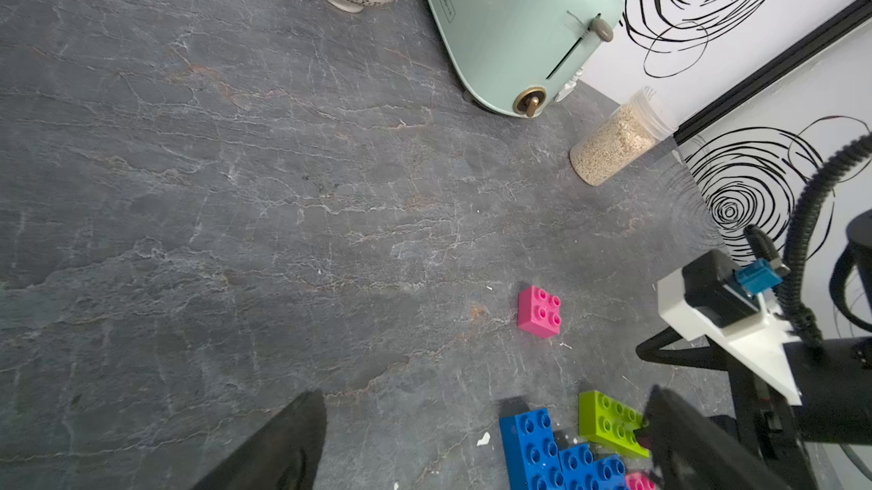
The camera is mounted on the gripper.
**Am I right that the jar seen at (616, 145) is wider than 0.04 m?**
yes

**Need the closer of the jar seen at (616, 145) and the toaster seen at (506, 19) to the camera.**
the toaster

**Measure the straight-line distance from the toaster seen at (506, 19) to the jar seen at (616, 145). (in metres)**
around 0.200 m

